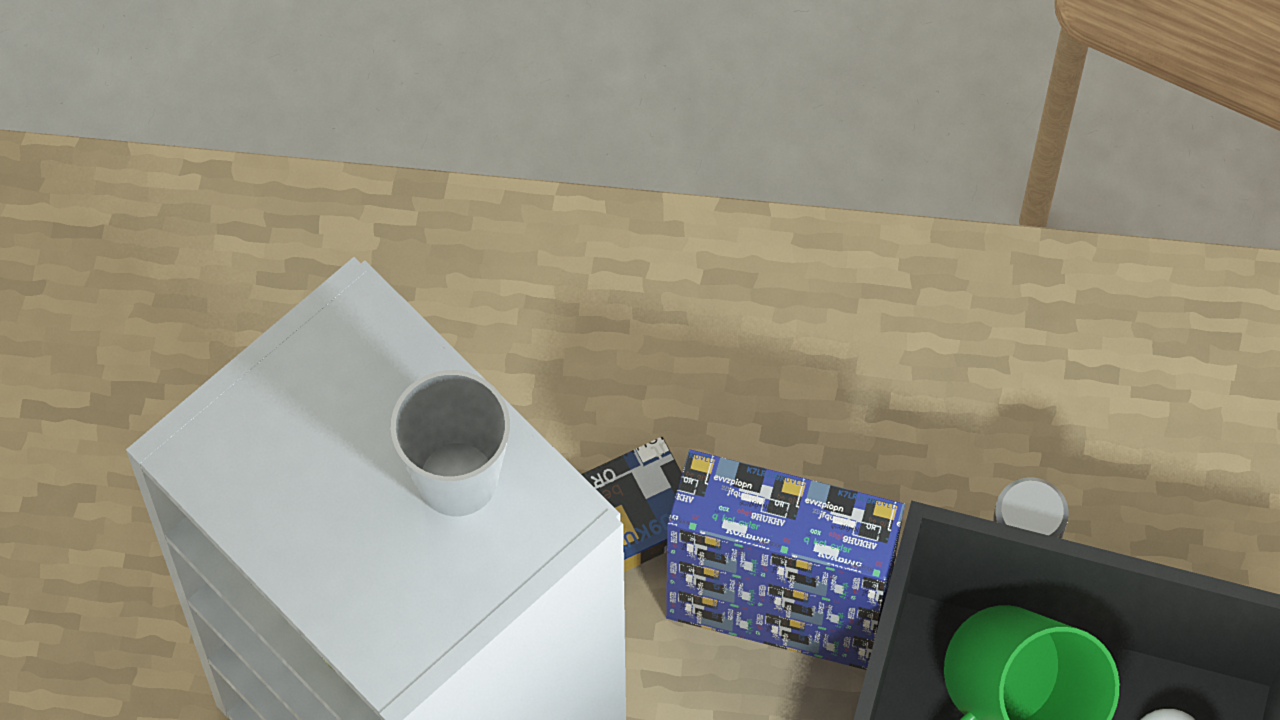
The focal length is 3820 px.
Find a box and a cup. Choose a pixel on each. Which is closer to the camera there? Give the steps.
Box: at (780, 558), depth ≈ 268.6 cm
Cup: at (452, 439), depth ≈ 235.0 cm
Depths: 235.0 < 268.6
Answer: cup
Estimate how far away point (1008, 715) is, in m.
2.78
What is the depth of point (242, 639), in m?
2.59
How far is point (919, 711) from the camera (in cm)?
284.8
